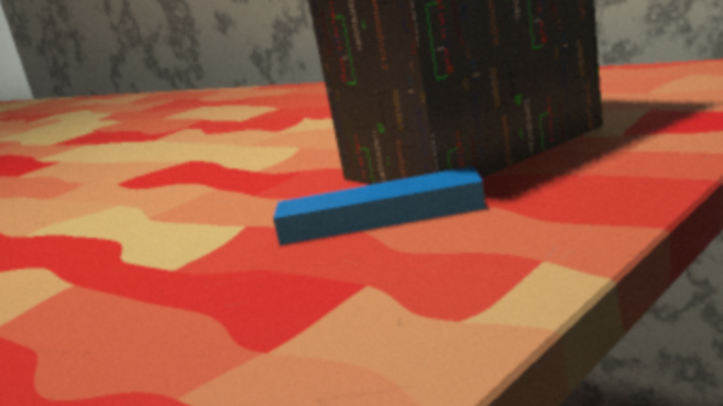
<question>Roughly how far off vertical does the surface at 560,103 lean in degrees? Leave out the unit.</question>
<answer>0</answer>
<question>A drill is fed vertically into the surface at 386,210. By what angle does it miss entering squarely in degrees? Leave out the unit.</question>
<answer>90</answer>
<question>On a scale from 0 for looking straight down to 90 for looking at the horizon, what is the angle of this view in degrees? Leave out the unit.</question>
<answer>73</answer>
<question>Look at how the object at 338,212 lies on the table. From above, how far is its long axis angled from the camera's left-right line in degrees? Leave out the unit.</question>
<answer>0</answer>
